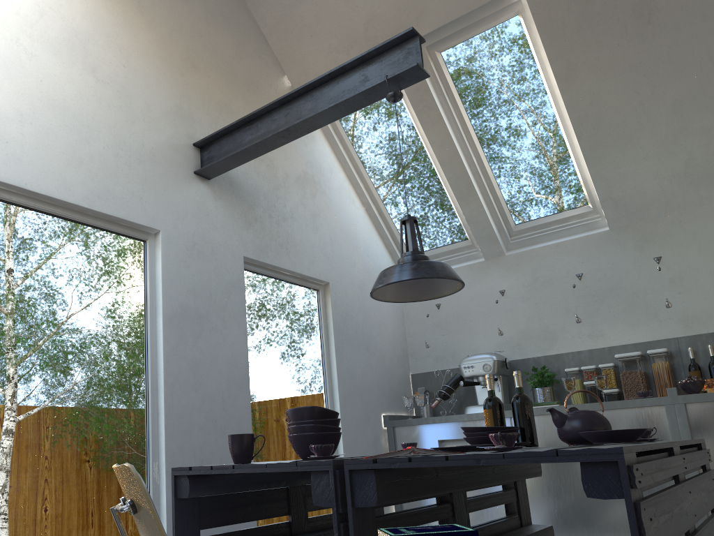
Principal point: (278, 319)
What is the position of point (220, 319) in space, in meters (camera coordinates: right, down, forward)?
(-0.38, 0.00, 3.79)

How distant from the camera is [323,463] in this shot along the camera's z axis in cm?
190

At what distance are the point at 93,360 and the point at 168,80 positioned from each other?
6.11 ft

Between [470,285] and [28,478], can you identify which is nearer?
[28,478]

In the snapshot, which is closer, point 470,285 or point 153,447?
point 153,447

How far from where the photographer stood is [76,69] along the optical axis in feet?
10.8

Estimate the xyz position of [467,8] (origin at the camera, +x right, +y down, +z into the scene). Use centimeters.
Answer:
(126, -208, 407)

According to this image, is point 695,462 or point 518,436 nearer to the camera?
point 695,462

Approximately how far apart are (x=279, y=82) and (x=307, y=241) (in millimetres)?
1285

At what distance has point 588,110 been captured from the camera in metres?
4.17

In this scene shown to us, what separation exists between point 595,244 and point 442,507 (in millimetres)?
3282

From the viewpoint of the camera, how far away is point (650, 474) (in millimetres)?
1513

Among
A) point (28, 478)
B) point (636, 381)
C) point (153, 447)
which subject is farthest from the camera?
point (636, 381)

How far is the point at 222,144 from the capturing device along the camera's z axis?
12.5ft

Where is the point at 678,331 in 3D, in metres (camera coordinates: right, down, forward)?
(2.77, 0.08, 4.26)

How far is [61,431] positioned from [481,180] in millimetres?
3699

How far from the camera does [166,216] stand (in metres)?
3.60

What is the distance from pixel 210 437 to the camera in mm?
3542

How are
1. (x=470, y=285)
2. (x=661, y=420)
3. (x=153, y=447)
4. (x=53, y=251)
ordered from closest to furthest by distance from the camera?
(x=53, y=251)
(x=153, y=447)
(x=661, y=420)
(x=470, y=285)

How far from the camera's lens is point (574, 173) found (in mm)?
4640

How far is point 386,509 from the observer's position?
4.83m

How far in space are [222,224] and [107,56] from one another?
1.17 meters

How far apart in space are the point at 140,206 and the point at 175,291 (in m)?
0.52
